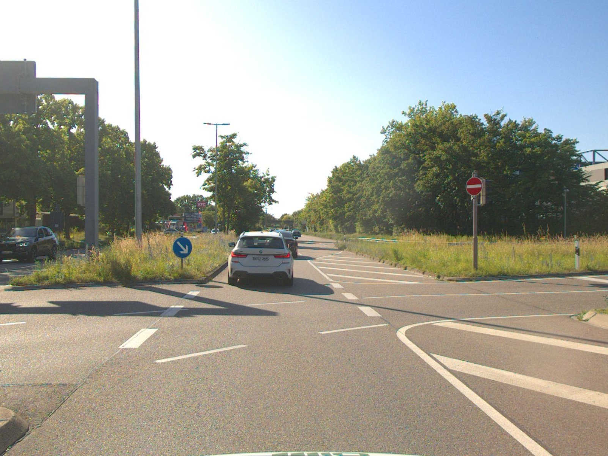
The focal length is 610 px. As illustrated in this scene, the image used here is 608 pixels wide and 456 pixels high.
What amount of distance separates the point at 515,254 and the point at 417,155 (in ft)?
152

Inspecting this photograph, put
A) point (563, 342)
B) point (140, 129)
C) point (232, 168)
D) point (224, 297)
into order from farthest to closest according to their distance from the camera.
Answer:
1. point (232, 168)
2. point (140, 129)
3. point (224, 297)
4. point (563, 342)

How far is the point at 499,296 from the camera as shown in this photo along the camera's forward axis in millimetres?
14940

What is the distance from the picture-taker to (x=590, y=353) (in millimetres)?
7937

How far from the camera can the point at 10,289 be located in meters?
15.3

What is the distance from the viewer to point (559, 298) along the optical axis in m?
14.5

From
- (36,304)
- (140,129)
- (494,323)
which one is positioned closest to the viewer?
(494,323)

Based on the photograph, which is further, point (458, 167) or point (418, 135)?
point (418, 135)

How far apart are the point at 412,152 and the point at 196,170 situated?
2602cm

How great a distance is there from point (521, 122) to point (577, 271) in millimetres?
43365

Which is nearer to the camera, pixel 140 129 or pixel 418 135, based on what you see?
pixel 140 129

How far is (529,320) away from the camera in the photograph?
10.8 m

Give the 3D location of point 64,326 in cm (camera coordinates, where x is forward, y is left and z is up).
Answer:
(951, 375, -146)

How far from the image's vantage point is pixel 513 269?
2086 centimetres

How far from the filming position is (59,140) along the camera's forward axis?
62.4 m

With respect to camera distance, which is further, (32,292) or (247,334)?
(32,292)

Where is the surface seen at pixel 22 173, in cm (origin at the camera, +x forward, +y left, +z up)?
(4962, 2300, 428)

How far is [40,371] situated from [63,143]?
59728 mm

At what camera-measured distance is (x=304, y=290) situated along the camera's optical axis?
622 inches

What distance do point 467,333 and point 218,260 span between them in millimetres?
15508

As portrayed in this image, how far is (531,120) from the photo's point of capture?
61.3m

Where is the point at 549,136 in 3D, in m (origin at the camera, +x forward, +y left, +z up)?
(59.45, -23.51, 8.32)

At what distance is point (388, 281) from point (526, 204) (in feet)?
144
